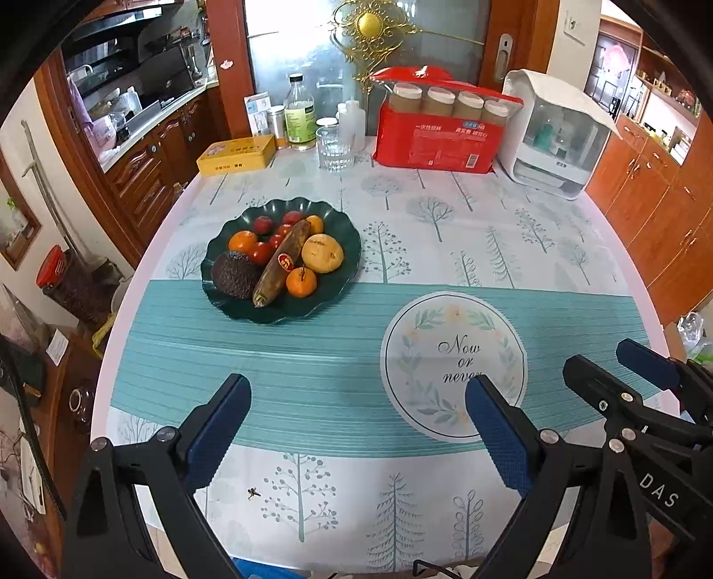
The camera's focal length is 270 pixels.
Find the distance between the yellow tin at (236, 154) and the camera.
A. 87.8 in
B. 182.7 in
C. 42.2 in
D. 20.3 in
D
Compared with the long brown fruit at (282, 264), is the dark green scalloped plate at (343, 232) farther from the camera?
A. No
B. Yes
B
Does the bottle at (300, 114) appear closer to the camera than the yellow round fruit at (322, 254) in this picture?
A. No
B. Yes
A
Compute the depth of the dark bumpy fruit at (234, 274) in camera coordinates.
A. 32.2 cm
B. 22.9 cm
A
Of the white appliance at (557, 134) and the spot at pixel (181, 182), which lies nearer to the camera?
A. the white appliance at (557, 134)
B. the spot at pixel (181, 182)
A
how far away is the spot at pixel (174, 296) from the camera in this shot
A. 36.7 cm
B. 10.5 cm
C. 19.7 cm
A
